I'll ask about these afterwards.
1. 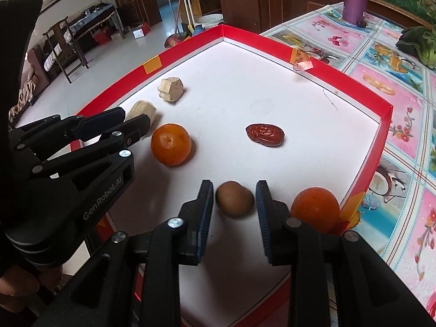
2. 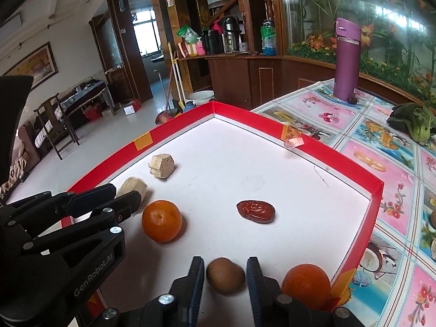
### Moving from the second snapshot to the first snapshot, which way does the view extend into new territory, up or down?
Down

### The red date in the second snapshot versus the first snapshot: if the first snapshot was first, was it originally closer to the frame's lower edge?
No

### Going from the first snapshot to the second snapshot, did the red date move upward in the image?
No

